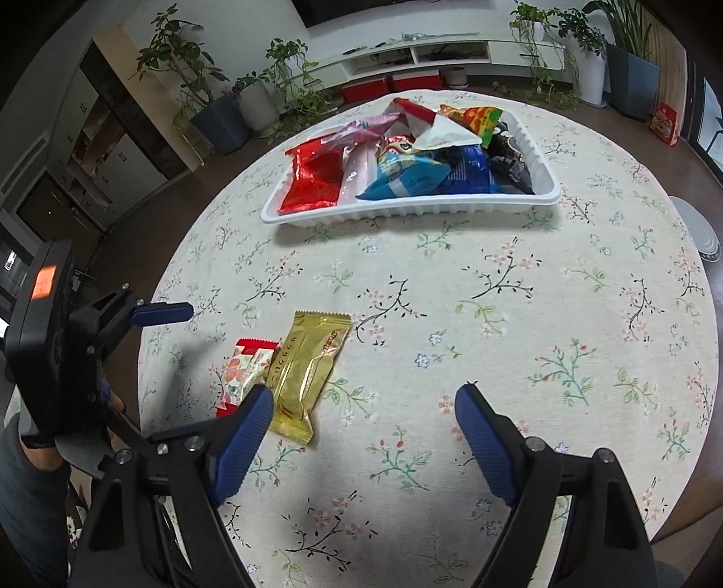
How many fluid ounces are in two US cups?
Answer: There are 16 US fluid ounces in two US cups.
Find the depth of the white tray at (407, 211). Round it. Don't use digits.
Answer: eight inches
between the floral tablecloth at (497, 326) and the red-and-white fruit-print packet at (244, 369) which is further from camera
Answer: the red-and-white fruit-print packet
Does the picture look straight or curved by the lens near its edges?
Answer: Curved, like a wide-angle lens
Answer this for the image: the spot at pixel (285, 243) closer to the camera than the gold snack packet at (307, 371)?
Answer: no
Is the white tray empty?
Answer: No, it holds packets
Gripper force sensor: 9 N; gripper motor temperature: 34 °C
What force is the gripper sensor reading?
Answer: The gripper force sensor is reading 9 N.
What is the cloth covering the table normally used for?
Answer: Protecting and decorating a table
